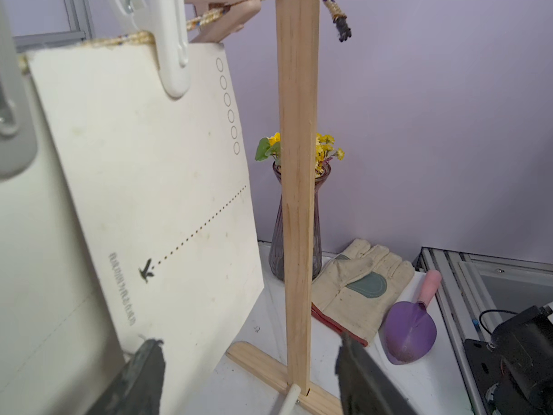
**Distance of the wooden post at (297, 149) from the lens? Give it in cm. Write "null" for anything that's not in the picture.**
It's roughly 25 cm from the lens.

